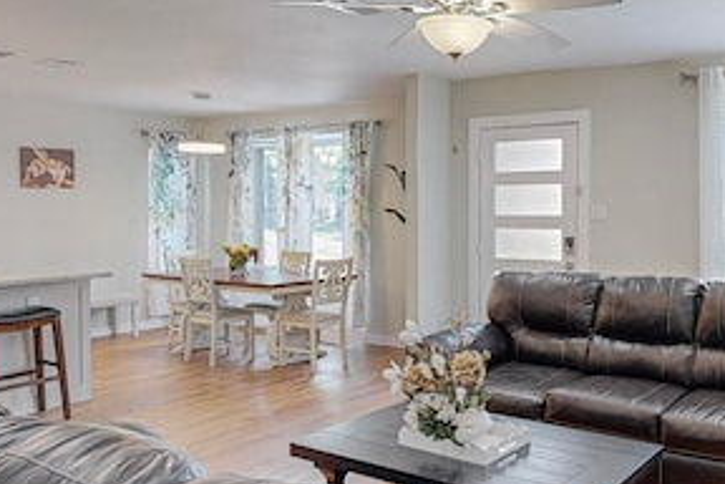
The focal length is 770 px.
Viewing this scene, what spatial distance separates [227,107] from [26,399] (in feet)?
12.9

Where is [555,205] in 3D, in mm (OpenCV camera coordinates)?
(1561, -302, 6247)

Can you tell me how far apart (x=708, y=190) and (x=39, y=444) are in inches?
201

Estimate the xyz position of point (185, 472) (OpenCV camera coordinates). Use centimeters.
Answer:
(-27, 34, 118)

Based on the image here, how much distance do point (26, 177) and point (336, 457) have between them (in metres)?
5.82

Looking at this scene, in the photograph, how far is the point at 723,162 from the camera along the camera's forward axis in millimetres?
5360

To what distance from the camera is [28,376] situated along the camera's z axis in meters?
4.93

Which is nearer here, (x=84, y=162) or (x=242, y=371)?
(x=242, y=371)

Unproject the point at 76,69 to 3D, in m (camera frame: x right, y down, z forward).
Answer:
(-2.20, -1.33, 5.93)

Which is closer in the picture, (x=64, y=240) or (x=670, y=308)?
(x=670, y=308)

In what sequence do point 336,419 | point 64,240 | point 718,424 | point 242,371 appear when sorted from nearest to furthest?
point 718,424
point 336,419
point 242,371
point 64,240

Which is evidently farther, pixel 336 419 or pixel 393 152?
pixel 393 152

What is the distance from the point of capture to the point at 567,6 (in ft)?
9.68

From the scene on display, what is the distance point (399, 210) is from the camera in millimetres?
7455

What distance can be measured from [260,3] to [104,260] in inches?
198

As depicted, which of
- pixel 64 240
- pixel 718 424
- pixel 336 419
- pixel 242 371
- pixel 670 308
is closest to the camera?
pixel 718 424

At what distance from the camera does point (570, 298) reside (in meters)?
4.46

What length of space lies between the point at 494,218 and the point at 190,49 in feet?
9.47

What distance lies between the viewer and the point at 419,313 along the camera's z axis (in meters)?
6.44

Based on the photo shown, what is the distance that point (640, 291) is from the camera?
4.27m

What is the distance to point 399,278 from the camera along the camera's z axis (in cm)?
749

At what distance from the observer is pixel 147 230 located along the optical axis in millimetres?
8721

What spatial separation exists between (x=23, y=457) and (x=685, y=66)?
5.38 metres
